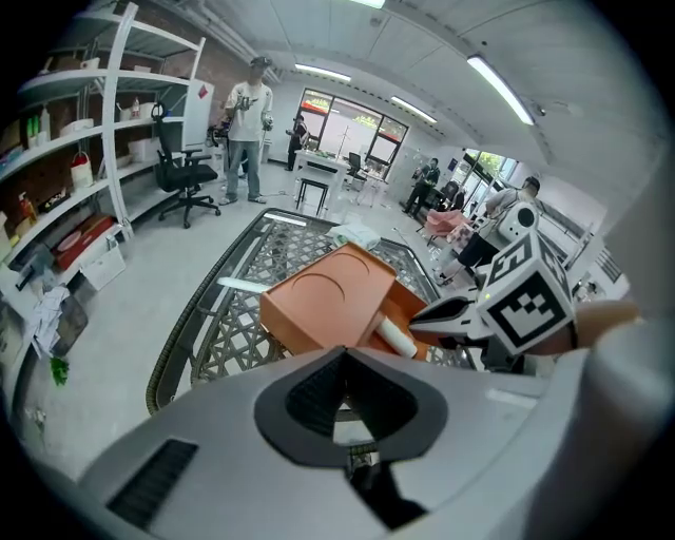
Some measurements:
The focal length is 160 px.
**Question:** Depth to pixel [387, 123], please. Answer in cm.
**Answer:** 374.5

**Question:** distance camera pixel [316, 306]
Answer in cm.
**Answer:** 21.8

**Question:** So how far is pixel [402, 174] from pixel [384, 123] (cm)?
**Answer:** 169.2

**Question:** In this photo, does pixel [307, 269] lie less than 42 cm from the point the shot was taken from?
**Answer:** Yes.

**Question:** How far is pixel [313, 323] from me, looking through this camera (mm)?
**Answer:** 197

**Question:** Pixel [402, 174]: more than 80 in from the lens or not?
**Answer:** Yes.

